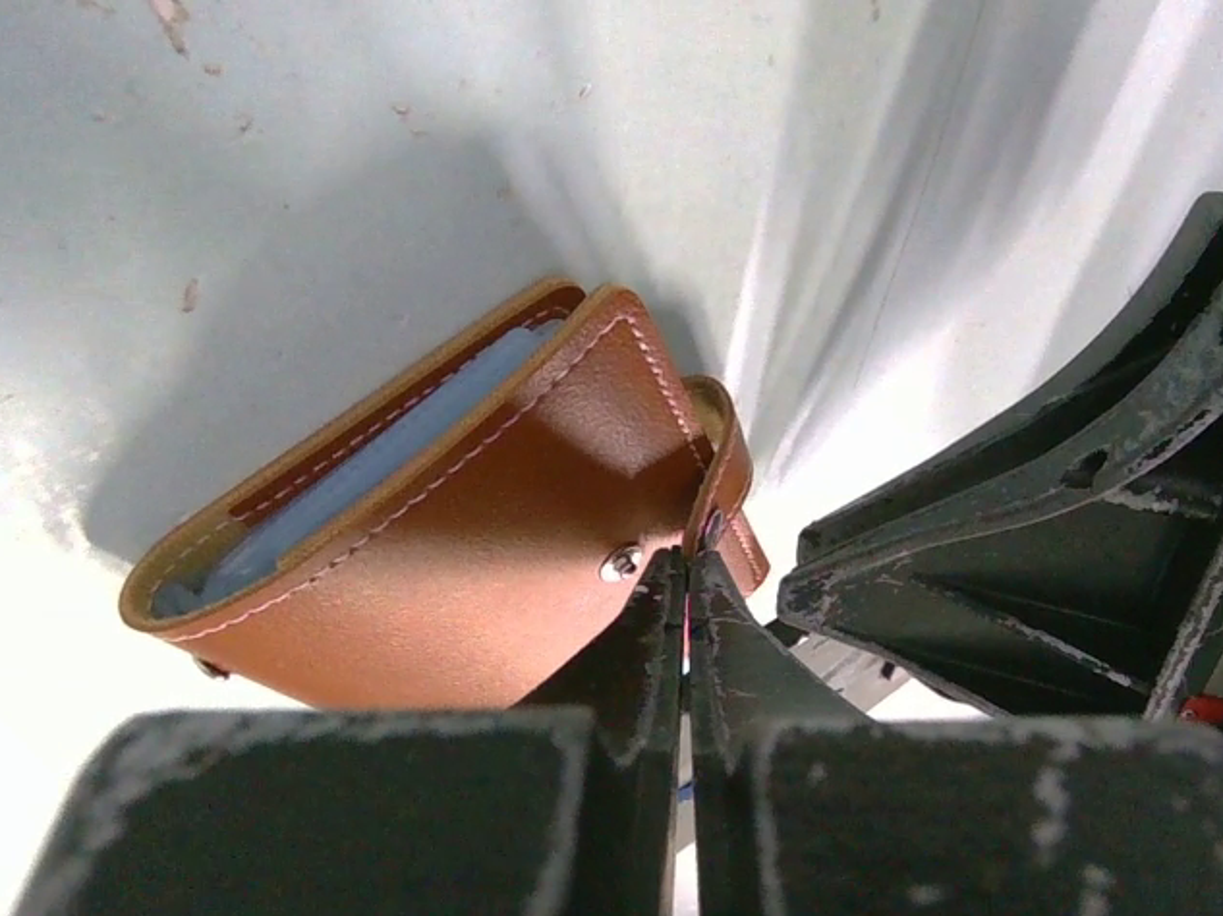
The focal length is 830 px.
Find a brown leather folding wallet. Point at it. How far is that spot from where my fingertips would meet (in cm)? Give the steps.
Where the fingertips would meet: pixel (688, 571), depth: about 14.9 cm
Brown leather folding wallet: pixel (449, 588), depth: about 12.4 cm
Forward = object depth - fingertip depth = 12.4 - 14.9 = -2.5 cm
Right of the fingertips: about -3.6 cm
Down from the fingertips: about -0.1 cm
Distance = sqrt(forward^2 + right^2 + down^2) = sqrt((-2.5)^2 + (-3.6)^2 + (-0.1)^2) = 4.4 cm
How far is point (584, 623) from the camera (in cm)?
15.0
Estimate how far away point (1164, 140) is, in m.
0.230
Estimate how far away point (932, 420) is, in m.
0.247
